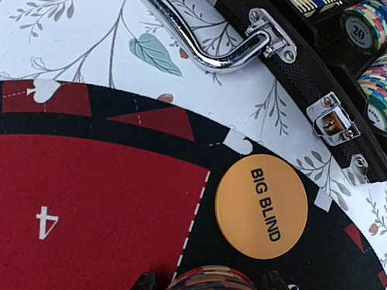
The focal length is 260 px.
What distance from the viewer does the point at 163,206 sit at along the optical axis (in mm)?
105

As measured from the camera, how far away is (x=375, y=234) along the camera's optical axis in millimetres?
136

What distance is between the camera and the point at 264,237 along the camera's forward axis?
109 mm

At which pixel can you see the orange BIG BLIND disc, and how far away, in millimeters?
(261, 205), 113 millimeters

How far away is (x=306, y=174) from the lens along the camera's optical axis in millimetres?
133

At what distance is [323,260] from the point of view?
0.118m

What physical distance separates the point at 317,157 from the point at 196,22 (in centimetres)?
10.5

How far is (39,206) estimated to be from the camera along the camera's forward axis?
91 mm

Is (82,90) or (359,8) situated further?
(359,8)

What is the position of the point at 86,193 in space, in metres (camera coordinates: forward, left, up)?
(0.098, 0.043, -0.019)

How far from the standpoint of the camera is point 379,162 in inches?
4.44

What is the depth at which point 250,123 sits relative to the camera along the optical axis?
132mm

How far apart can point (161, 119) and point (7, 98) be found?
2.91 inches

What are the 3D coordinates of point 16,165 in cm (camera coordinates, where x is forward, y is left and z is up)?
(9.3, 7.4, -0.8)

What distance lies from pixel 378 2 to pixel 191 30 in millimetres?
160

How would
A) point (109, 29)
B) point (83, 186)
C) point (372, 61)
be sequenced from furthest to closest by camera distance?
point (372, 61)
point (109, 29)
point (83, 186)

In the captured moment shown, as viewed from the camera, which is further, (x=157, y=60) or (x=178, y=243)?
(x=157, y=60)

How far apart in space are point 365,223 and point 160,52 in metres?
0.159
